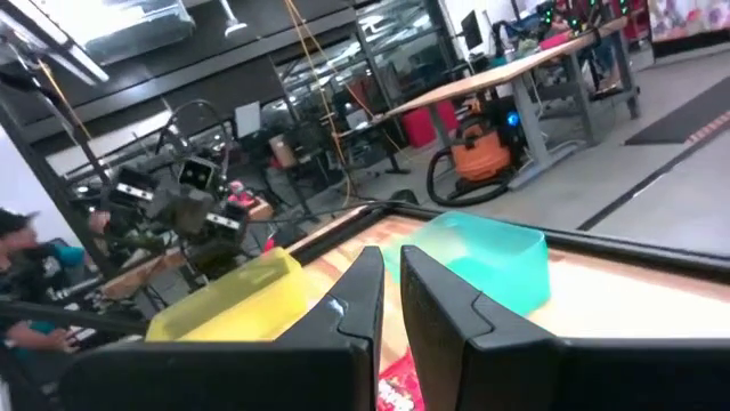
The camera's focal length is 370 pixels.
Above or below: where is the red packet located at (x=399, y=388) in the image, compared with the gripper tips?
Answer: below
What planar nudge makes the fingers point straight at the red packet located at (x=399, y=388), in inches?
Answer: right: 1 in; down: 8 in
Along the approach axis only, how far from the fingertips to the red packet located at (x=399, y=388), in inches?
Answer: ~6 in
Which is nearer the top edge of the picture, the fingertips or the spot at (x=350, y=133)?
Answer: the spot at (x=350, y=133)
